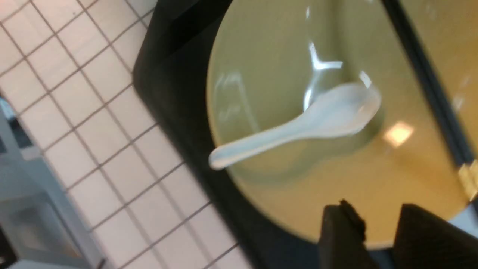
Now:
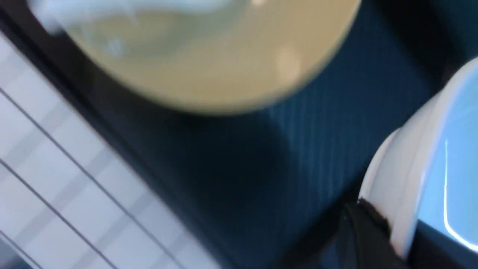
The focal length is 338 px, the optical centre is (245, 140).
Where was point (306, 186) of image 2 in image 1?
out of view
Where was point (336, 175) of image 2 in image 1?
out of view
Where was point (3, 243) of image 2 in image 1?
out of view
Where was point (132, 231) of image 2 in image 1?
out of view
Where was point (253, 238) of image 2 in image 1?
out of view
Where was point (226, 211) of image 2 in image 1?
out of view
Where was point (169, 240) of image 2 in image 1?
out of view
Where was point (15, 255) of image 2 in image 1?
out of view
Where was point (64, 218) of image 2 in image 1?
out of view
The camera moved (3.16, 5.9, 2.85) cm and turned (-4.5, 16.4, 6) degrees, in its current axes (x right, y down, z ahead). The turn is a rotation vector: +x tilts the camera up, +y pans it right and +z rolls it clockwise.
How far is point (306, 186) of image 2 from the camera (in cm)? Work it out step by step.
In image 1: out of view, so can't triangulate
Estimated depth ≈ 31.1 cm
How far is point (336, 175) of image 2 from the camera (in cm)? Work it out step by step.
In image 1: out of view, so can't triangulate
Estimated depth ≈ 31.6 cm
